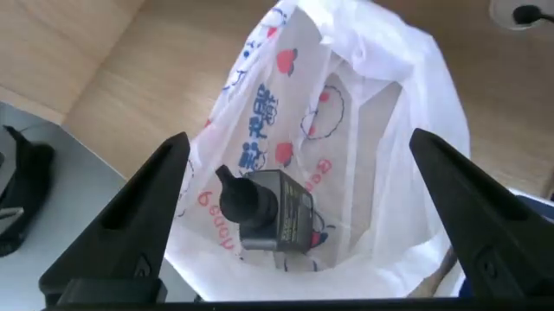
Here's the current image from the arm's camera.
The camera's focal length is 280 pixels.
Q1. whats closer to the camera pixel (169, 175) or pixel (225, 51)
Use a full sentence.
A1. Out of pixel (169, 175) and pixel (225, 51), closest to the camera is pixel (169, 175).

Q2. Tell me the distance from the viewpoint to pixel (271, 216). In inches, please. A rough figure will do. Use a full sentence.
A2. From the viewpoint of this photo, pixel (271, 216) is 8in away.

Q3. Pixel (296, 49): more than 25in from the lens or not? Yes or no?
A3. No.

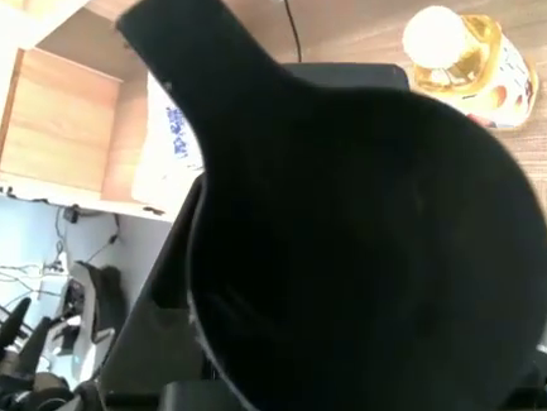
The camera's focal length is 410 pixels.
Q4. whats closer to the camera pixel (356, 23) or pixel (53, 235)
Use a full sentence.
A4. Out of pixel (356, 23) and pixel (53, 235), closest to the camera is pixel (356, 23).

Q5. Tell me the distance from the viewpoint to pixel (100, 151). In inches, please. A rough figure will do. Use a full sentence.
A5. From the viewpoint of this photo, pixel (100, 151) is 42in away.

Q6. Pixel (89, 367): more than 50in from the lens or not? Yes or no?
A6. Yes.

